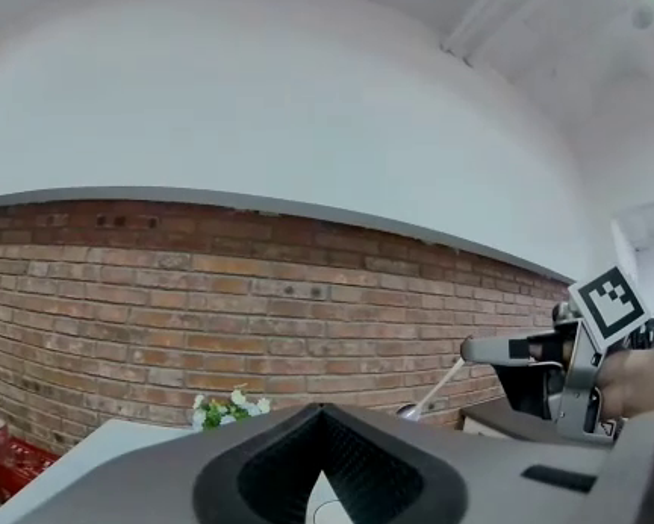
How far off is the surface at (209,174) from whoever took this picture (centimetres)? Number only.
Answer:
53.8
Answer this for the image: the surface at (474,196) closer to the camera than the surface at (380,199)?
Answer:
No
Does the surface at (165,179) or the surface at (359,99) sit farther from the camera?
Answer:
surface at (359,99)
Checking: how far is the surface at (503,161) from my camera right now (centimetres)? Number only.
Answer:
98.2
Report the depth value at the surface at (144,230). In centimetres, please. Number only.
Answer:
58.3
Calculate the distance from the surface at (474,196) to the surface at (380,199). In centimetres, please. Number only.
Answer:
46.3
How much distance lies between the surface at (503,161) and the surface at (209,174), point to point (centimetres)? Number only.
Answer:
130.4
